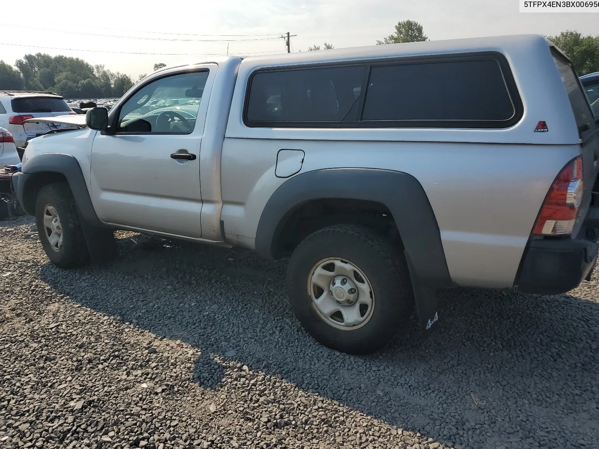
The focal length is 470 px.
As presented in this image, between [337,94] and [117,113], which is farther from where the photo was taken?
[117,113]

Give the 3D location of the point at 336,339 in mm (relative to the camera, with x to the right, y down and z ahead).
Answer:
(242, 753, 3052)

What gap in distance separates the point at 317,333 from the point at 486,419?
1.14m

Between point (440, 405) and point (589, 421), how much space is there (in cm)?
74

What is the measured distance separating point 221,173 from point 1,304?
2.30 meters

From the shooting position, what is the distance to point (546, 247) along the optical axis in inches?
93.7

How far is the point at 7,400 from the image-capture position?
269cm

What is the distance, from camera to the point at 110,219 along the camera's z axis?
4.21m

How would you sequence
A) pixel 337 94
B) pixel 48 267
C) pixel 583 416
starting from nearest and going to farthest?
pixel 583 416 → pixel 337 94 → pixel 48 267

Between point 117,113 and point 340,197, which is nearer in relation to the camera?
point 340,197

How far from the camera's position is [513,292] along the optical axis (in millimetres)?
3915

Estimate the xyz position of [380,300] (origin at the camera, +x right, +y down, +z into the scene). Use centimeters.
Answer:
(49, 46, 282)

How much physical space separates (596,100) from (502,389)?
440 centimetres

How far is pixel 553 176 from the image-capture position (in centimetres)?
229

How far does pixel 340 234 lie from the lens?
9.49 ft

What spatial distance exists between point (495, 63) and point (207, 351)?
2491mm

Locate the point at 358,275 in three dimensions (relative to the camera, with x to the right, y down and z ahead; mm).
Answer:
(369, 320, 2929)

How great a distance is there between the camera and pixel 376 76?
2.88m

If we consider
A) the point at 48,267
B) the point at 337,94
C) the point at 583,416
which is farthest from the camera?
the point at 48,267

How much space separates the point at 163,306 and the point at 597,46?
154ft

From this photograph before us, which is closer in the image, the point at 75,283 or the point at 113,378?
the point at 113,378

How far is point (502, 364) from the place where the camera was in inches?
116

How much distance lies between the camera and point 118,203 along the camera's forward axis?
4061 mm
